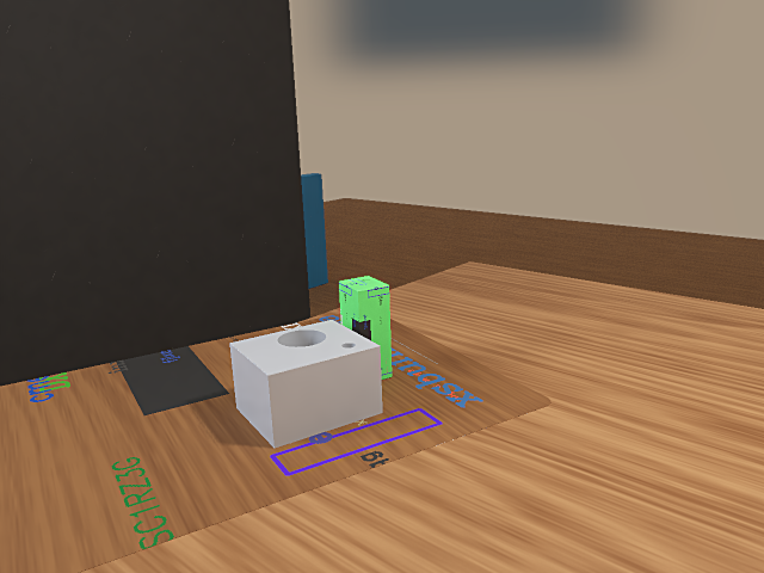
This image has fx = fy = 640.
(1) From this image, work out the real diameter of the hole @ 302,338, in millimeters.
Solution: Around 35mm
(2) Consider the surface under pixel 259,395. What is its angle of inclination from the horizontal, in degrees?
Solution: Around 90 deg
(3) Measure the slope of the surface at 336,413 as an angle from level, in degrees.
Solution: Around 90 deg
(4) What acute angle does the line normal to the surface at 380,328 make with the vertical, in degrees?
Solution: Around 90 deg
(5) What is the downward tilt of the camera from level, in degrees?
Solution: Around 16 deg
